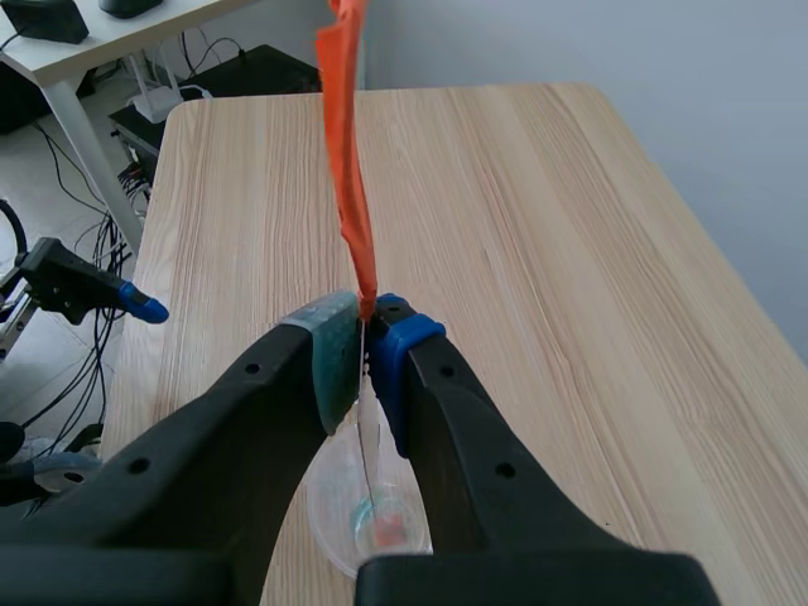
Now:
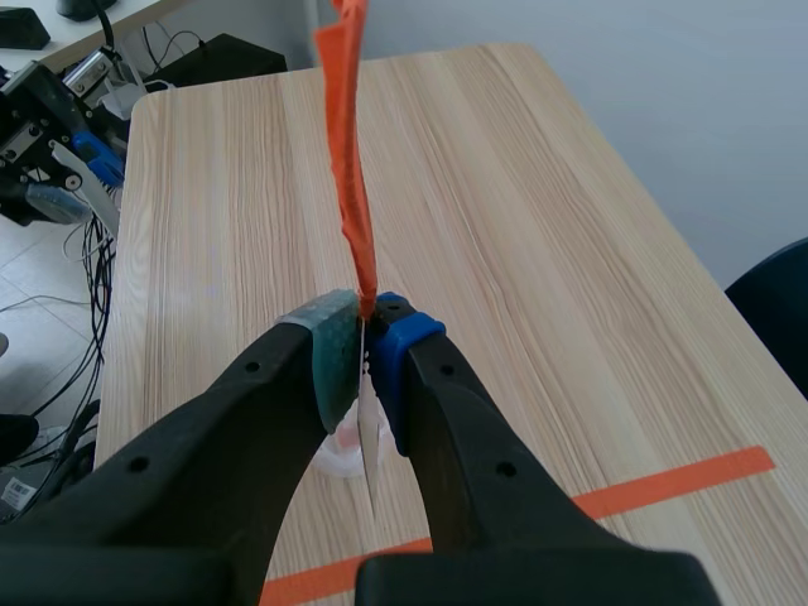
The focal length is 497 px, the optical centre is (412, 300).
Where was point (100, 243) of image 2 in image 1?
[113, 247]
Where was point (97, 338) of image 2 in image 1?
[99, 348]
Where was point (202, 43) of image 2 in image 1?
[242, 52]
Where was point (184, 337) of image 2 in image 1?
[203, 385]
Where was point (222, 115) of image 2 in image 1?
[264, 132]
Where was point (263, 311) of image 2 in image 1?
hidden
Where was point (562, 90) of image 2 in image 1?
[633, 139]
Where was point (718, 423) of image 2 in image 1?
out of view
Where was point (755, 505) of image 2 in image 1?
out of view
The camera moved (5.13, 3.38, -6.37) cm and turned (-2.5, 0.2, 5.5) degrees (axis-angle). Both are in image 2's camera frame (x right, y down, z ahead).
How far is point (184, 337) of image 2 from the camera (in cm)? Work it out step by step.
In image 1: (203, 385)
Lens distortion: small
With the camera's turn undone = (203, 385) rotated by (2.5, -0.2, -5.5) degrees = (211, 383)
Disparity in y = 383 − 337 = 46 px
Pixels from centre = 383 − 300 = 83 px
Depth = (focal length × move down − pixels from centre × move ahead) ÷ disparity = (497 × 3.38 − 83 × (-6.37)) ÷ 46 = (1679.86 − (-528.71)) ÷ 46 = 2208.57 ÷ 46 = 48.0 cm
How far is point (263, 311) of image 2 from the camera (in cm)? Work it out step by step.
In image 1: hidden, so can't triangulate
Depth ≈ 49.5 cm
